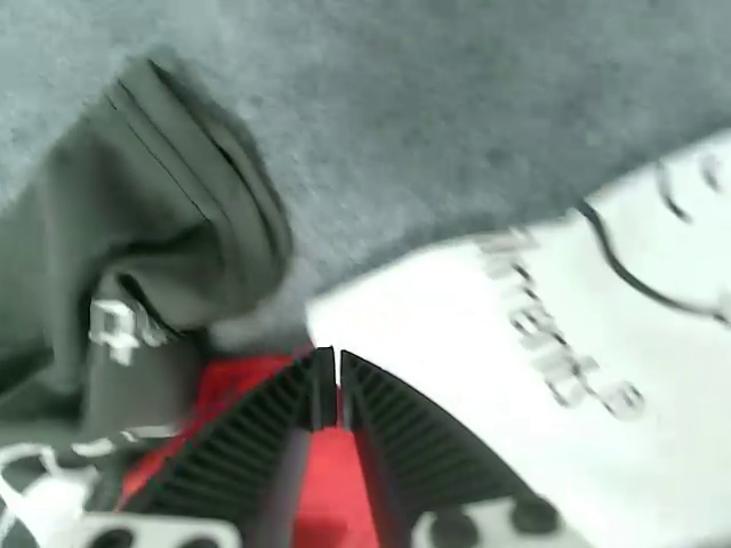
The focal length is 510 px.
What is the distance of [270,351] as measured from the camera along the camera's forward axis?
0.202m

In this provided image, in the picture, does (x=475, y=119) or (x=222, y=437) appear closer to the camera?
(x=222, y=437)

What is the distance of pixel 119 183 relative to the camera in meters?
0.170

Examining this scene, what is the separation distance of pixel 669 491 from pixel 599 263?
0.091 m

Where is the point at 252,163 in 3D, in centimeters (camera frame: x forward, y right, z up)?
(18.4, -3.9, 4.0)

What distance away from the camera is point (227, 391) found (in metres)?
0.189

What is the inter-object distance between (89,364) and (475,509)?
12.5cm

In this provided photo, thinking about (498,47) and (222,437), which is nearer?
(222,437)

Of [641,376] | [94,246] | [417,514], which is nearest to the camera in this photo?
[417,514]

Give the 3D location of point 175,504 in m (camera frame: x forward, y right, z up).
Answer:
(0.081, -0.029, -0.036)

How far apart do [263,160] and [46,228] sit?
7.3cm

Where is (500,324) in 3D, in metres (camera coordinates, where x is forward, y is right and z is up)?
(0.183, 0.049, -0.018)

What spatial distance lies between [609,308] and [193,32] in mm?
173

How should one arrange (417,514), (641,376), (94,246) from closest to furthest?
(417,514)
(94,246)
(641,376)

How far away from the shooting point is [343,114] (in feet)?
0.588

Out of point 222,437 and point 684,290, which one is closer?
point 222,437

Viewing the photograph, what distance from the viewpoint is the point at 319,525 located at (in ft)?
0.654

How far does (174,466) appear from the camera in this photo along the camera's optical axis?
0.089m

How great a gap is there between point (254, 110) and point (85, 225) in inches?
2.66

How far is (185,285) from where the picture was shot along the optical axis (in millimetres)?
163

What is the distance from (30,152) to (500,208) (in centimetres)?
17.6

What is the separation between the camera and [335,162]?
18.3 cm

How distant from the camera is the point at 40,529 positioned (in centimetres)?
17.2
